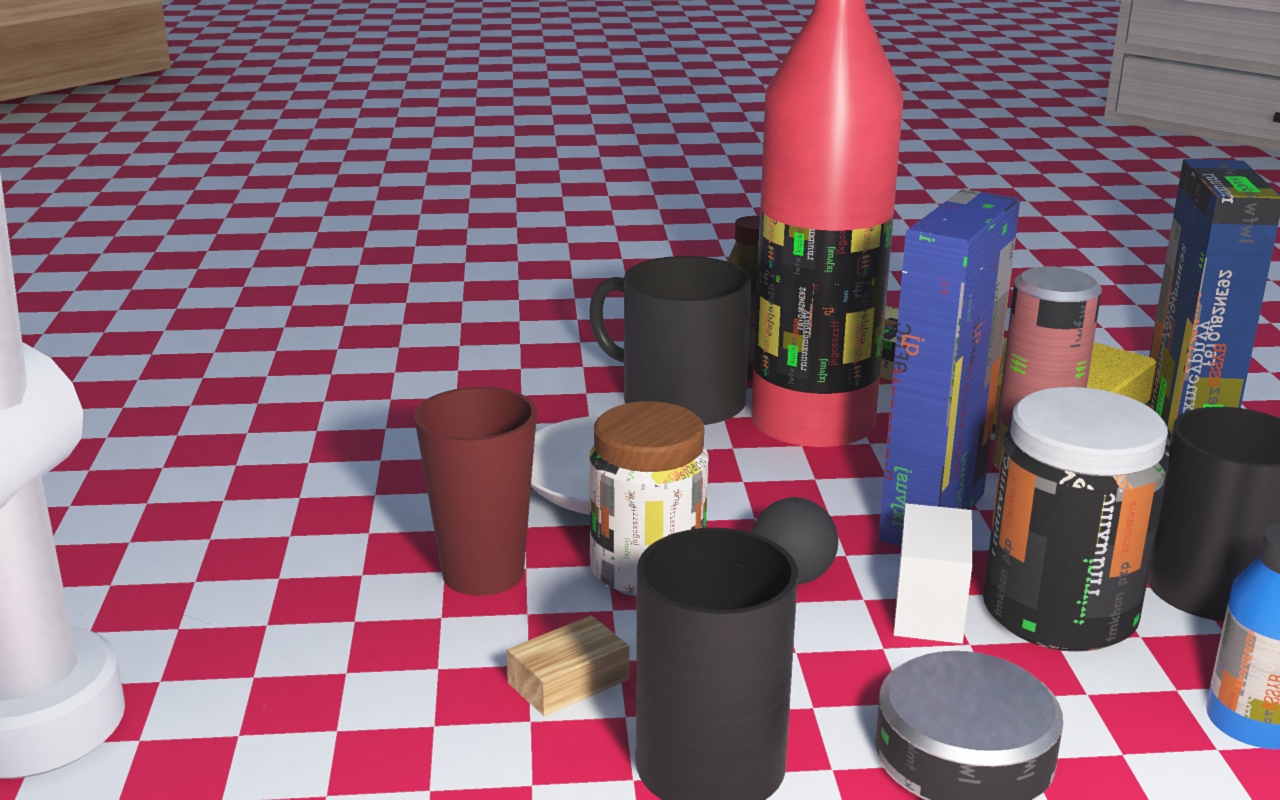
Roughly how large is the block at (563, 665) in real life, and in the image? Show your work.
Actual size ≈ 6.0 cm
Edges: (514, 687), (622, 640)
Size in pixels = √((622 − 514)² + (687 − 640)²) = 118 px
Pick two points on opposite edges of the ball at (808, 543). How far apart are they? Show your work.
Actual size ≈ 4.8 cm
Edges: (772, 503), (829, 567)
Size in pixels = √((829 − 772)² + (567 − 503)²) = 86 px
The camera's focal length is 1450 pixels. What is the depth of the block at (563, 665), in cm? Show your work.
Distance = focal length × actual size / size in pixels = 1450 × 6.0 / 118 = 73.7 cm
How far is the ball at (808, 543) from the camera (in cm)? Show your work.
Distance = focal length × actual size / size in pixels = 1450 × 4.8 / 86 = 80.9 cm
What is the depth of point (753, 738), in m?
0.649
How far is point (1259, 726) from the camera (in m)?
0.702
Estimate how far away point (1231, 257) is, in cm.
93.7
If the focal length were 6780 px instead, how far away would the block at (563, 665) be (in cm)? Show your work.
Distance = focal length × actual size / size in pixels = 6780 × 6.0 / 118 = 344.7 cm
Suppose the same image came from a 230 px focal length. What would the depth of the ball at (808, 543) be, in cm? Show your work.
Distance = focal length × actual size / size in pixels = 230 × 4.8 / 86 = 12.8 cm
